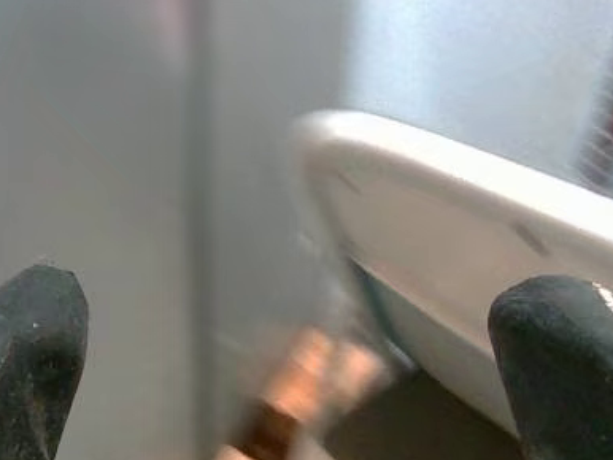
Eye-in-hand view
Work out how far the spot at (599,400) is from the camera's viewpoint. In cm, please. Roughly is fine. About 8 centimeters.
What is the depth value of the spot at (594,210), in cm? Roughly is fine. That's 32 centimeters.
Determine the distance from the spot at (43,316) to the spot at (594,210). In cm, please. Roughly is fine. They're about 30 centimeters apart.
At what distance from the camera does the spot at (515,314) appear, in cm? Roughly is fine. 10 centimeters, roughly.
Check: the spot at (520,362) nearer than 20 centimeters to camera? yes
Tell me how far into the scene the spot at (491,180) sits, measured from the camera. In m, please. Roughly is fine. Around 0.35 meters.
